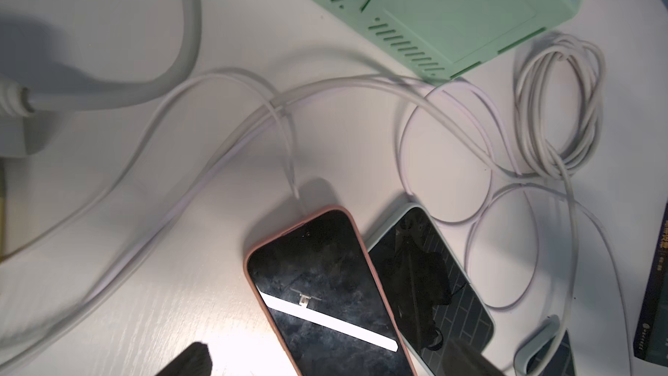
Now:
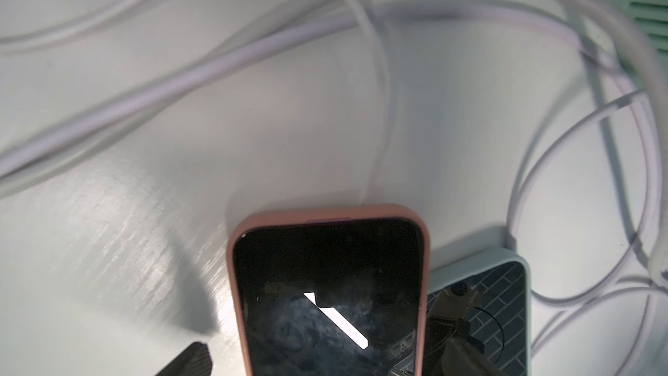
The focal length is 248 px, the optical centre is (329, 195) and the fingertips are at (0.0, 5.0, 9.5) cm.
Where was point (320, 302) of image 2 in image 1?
[307, 279]
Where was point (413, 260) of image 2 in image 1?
[349, 230]
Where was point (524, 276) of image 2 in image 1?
[425, 213]
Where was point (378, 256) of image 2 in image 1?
[328, 235]
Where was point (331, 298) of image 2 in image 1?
[313, 273]
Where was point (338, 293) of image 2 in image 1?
[316, 267]
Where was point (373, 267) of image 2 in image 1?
[328, 244]
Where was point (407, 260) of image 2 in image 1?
[346, 231]
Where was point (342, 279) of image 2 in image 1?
[313, 258]
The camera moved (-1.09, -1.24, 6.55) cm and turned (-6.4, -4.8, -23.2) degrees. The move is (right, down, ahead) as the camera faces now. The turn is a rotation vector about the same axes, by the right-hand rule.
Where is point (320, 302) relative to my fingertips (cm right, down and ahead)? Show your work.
Match in image 1: (307, 279)
Lens distortion: small
With the camera's turn undone = (307, 279) rotated by (6.4, 4.8, 23.2) degrees = (303, 239)
Parallax in y = 239 - 302 = -63 px
Pixels from centre = 239 - 195 = 44 px
Depth = (focal length · move down - pixels from centre · move ahead) / parallax = (248 · (-1.24) - 44 · 6.55) / (-63) = (-307.52 - 288.2) / (-63) = -595.72 / (-63) = 9.5 cm
Right of the camera ≈ -0.3 cm
Down from the camera ≈ 3.8 cm
From the fingertips = (right, down, depth) - fingertips = (-0.3, 3.8, 9.5) - (0.0, 5.0, 9.5) = (-0.3, -1.2, 0.0) cm
Between the fingers? maybe
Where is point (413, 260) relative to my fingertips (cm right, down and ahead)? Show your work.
Match in image 1: (349, 230)
Lens distortion: small
With the camera's turn undone = (349, 230) rotated by (6.4, 4.8, 23.2) degrees = (359, 212)
Parallax in x = 359 - 413 = -54 px
Pixels from centre = 359 - 329 = 30 px
Depth = (focal length · move right - pixels from centre · move ahead) / parallax = (248 · (-1.09) - 30 · 6.55) / (-54) = (-270.32 - 196.5) / (-54) = -466.82 / (-54) = 8.6 cm
Right of the camera ≈ 2.9 cm
Down from the camera ≈ 2.1 cm
From the fingertips = (right, down, depth) - fingertips = (2.9, 2.1, 8.6) - (0.0, 5.0, 9.5) = (2.9, -2.9, -0.9) cm
Between the fingers? no
